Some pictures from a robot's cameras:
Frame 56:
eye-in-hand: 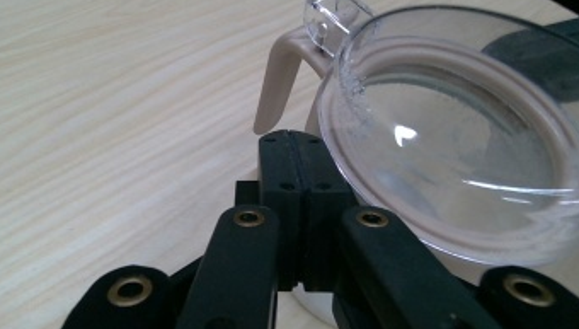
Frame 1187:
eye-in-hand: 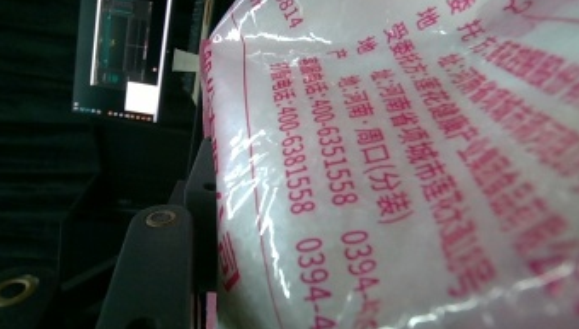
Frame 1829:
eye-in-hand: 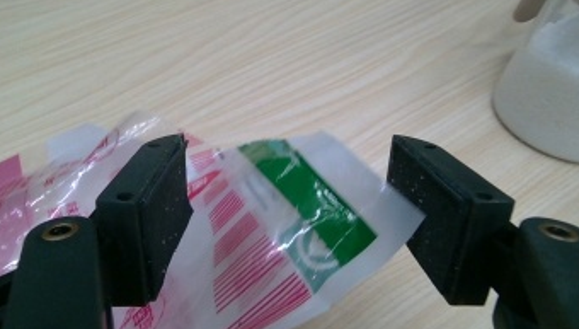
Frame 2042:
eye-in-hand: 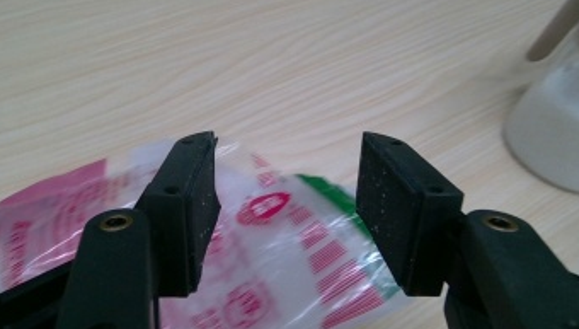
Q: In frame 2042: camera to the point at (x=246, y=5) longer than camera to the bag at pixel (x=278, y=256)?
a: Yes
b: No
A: a
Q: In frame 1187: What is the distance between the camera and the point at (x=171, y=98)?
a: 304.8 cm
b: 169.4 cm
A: b
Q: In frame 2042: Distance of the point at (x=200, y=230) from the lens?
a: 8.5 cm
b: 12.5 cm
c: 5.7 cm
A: a
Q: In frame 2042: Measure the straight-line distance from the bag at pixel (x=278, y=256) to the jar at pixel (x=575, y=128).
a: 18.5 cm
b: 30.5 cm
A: a
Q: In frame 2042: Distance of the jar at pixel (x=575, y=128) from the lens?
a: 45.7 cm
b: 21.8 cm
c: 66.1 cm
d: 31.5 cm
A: b
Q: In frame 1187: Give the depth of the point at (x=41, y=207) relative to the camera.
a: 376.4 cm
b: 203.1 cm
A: b
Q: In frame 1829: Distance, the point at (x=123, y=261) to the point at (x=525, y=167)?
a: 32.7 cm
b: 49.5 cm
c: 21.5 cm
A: c
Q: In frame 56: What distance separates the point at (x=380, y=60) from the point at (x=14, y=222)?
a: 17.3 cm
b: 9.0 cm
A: a
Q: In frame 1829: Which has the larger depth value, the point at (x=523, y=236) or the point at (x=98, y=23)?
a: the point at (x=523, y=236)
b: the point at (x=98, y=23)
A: b
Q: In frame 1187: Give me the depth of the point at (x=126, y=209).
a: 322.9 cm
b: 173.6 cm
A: b
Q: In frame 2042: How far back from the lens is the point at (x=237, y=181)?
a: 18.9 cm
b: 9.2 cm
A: a
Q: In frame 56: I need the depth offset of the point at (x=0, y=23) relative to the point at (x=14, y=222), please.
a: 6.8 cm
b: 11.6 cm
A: a
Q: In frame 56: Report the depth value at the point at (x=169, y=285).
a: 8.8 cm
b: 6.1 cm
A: b
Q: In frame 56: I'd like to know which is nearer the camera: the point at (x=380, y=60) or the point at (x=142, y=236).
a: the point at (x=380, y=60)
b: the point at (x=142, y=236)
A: a
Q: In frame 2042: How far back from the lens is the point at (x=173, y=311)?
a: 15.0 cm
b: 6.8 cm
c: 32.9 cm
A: a
